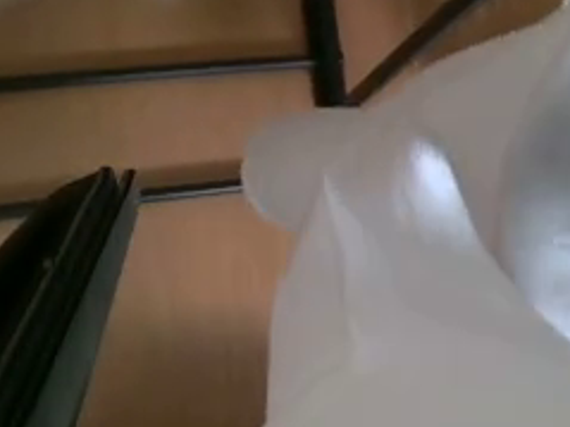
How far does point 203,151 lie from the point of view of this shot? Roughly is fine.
Roughly 1097 mm from the viewpoint.
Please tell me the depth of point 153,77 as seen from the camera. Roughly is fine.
Point 153,77 sits about 1100 mm away.
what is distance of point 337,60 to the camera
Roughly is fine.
I'd estimate 1129 mm.
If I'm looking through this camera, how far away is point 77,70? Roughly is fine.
Around 1092 mm.
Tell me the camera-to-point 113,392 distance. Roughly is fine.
Close to 1033 mm.
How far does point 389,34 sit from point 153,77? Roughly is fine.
roughly 357 mm
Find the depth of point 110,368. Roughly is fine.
About 1039 mm.
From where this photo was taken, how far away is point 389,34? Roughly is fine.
Estimated at 1169 mm.
